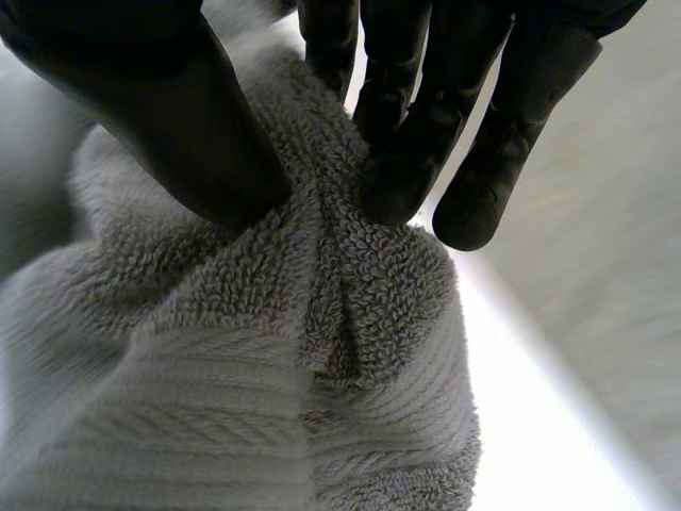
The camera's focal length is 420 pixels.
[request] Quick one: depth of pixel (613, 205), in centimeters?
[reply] 61.0
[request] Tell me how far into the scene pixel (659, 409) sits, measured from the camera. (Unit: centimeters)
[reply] 54.8
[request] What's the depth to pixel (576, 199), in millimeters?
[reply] 650
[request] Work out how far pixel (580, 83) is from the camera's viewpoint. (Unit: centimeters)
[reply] 66.0
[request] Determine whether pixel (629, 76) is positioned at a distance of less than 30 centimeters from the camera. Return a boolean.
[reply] false
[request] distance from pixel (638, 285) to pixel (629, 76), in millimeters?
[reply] 306
